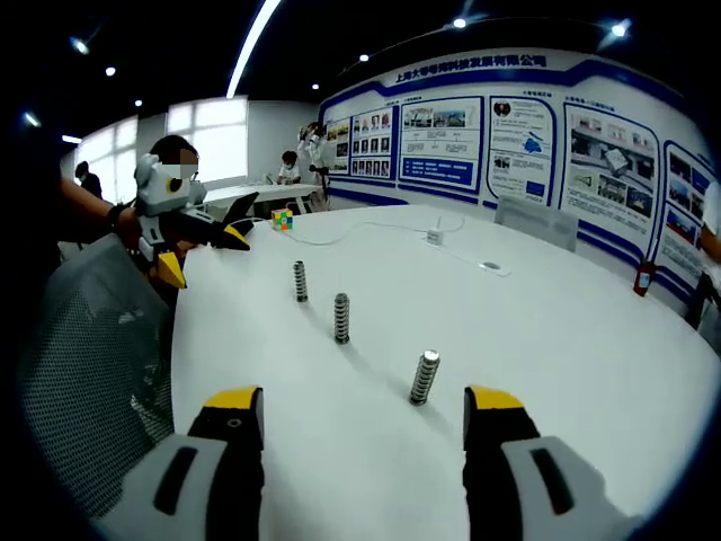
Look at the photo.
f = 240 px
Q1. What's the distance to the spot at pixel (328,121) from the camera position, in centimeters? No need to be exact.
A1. about 379 centimeters

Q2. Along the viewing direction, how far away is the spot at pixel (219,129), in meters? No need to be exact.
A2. about 3.06 meters

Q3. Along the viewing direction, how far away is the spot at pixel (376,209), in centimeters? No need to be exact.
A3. about 102 centimeters

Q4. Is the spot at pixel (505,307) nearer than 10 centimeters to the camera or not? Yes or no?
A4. no

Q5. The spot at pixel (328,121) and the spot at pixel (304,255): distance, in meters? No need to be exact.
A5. about 4.46 meters

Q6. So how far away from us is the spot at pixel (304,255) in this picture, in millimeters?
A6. about 492 millimeters

